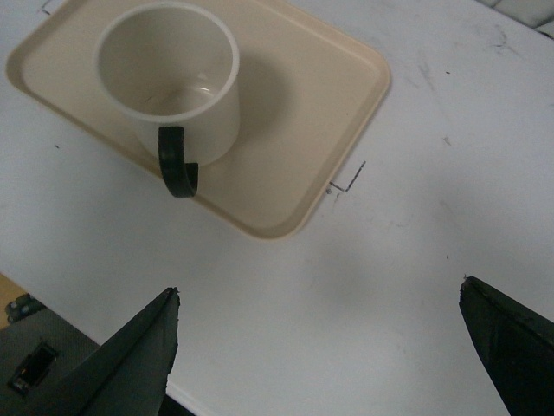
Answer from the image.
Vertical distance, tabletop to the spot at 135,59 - 0.070m
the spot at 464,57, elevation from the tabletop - 0.000m
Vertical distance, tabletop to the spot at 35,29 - 0.016m
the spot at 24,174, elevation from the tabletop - 0.000m
